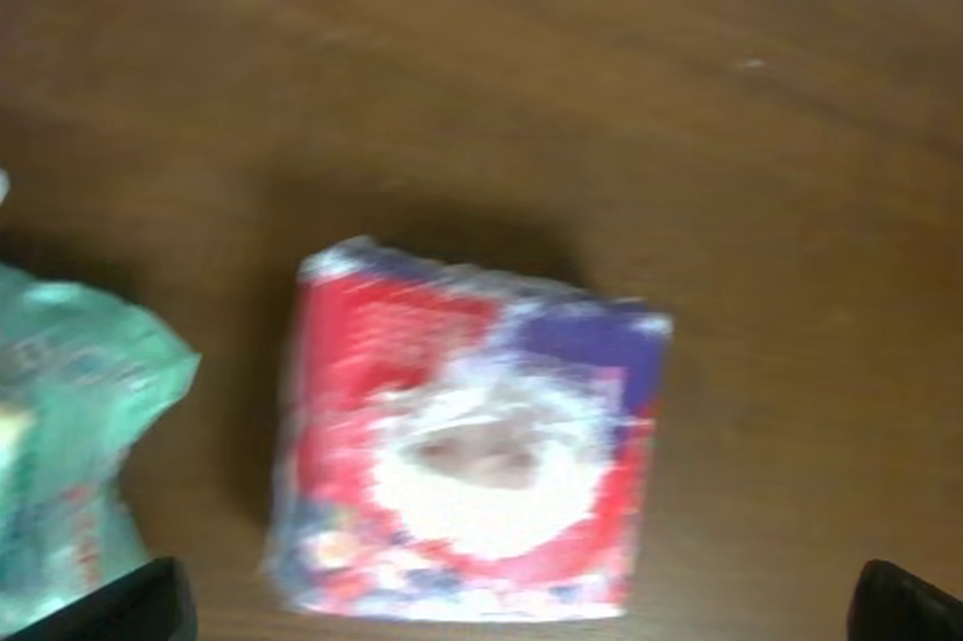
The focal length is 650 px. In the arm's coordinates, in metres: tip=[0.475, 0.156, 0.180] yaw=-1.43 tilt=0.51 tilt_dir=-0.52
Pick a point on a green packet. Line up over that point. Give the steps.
Green packet: pixel (59, 339)
Spot straight below the gripper: (392, 453)
Error right in the image ≈ -0.100 m
Error up in the image ≈ 0.036 m
Image right, in the arm's axes = (cos(yaw), sin(yaw)) = (cos(-1.43), sin(-1.43)) = (0.140, -0.990)
Image up, in the arm's axes = (-sin(yaw), cos(yaw)) = (0.990, 0.140)
Move = error right · image right + error up · image up = -0.100 · (0.140, -0.990) + 0.036 · (0.990, 0.140) = (0.022, 0.104) m
Goal = tip + move = (0.475, 0.156) + (0.022, 0.104) = (0.497, 0.260) m
Length of the move = √(0.022² + 0.104²) = 0.106 m
Already lined up (within 0.02 m)? 0.106 ≥ 0.02, so no
